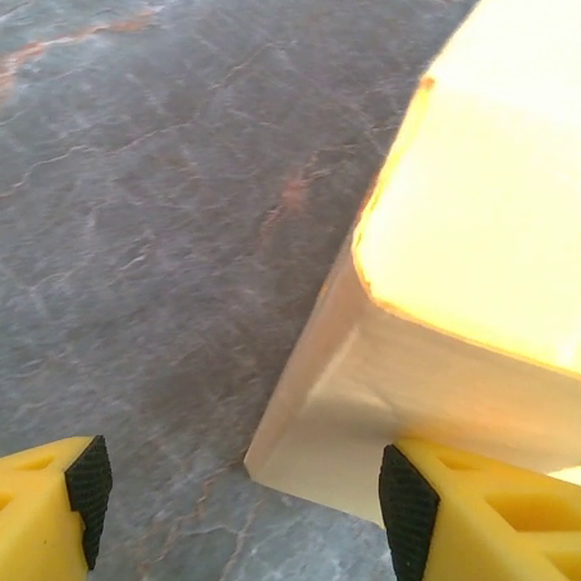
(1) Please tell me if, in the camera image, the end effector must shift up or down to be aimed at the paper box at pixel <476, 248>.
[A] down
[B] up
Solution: B
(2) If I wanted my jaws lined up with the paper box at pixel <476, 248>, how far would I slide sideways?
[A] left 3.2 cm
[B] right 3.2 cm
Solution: B
